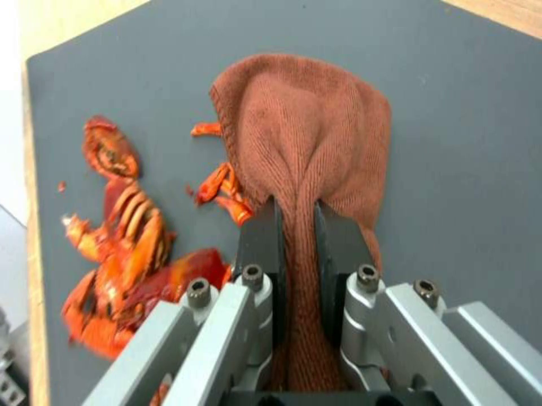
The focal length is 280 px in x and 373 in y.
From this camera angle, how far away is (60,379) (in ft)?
0.486

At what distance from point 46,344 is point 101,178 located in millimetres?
98

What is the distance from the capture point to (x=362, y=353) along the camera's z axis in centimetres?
8.8

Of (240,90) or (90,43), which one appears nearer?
(240,90)

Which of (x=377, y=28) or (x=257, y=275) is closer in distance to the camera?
(x=257, y=275)

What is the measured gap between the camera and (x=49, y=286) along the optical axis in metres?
0.178

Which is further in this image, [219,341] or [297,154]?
[297,154]

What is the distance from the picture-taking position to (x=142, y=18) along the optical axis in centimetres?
36.1

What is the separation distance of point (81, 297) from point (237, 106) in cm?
12.6

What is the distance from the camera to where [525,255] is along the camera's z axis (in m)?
0.147

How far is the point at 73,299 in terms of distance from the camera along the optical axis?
16.3 centimetres

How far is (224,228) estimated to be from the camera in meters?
0.180

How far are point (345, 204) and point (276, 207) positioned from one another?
0.044 m

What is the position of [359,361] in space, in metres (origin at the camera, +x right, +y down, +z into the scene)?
(0.028, 0.038, 0.089)

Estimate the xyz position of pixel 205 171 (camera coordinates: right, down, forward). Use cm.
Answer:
(-5.0, -1.9, 20.7)

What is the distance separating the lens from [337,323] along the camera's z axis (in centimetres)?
9.7

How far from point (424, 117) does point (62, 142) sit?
31.1cm
